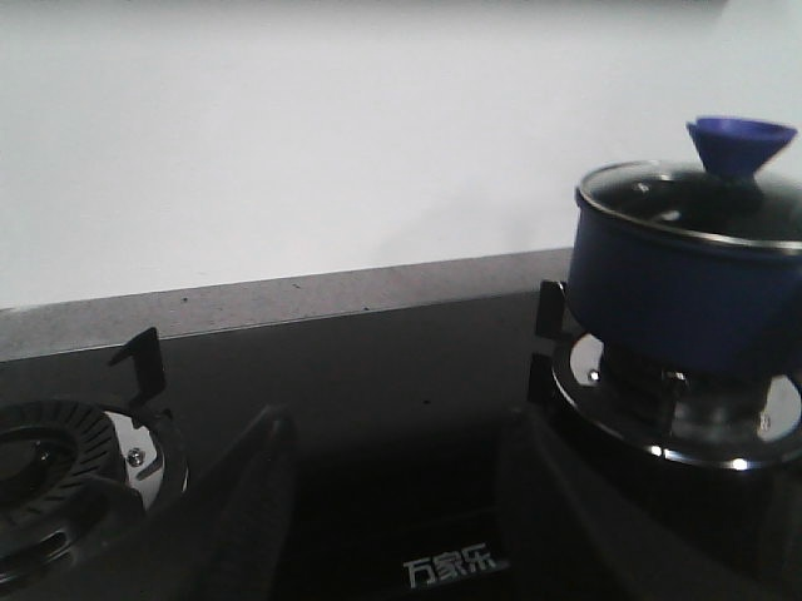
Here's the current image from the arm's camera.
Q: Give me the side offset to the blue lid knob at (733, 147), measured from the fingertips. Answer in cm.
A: right: 19.2cm
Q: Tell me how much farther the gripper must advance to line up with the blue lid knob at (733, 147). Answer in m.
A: 0.257m
